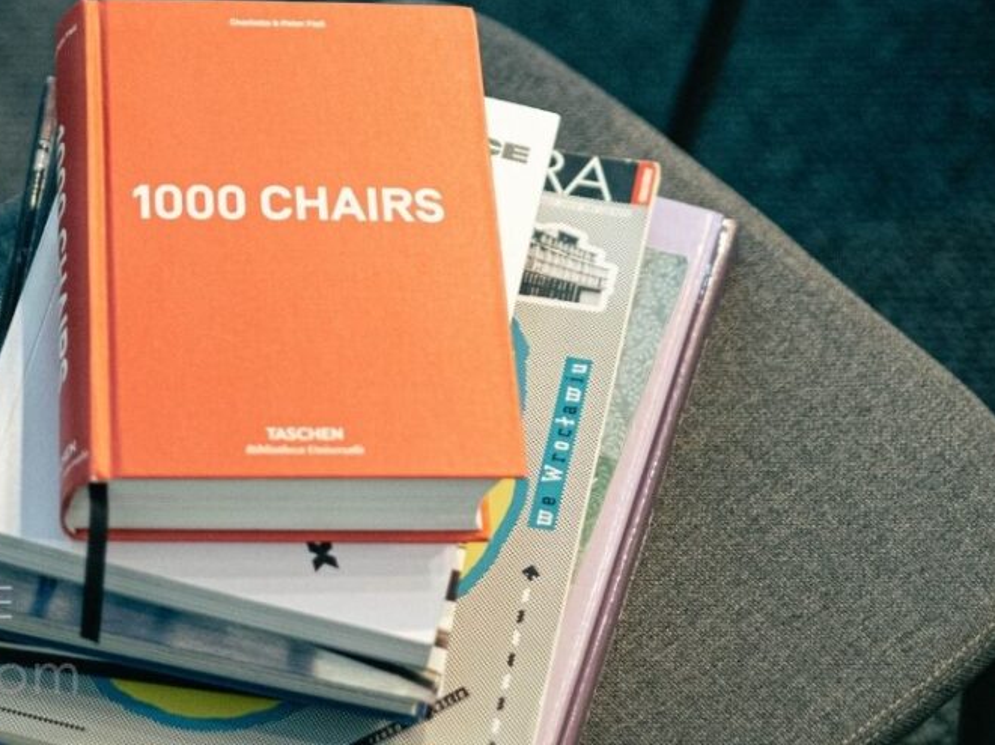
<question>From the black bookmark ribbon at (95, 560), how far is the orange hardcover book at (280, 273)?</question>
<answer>0.120m.</answer>
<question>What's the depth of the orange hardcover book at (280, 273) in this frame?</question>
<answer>1.042m.</answer>
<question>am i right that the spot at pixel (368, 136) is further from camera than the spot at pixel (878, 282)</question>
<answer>No.</answer>
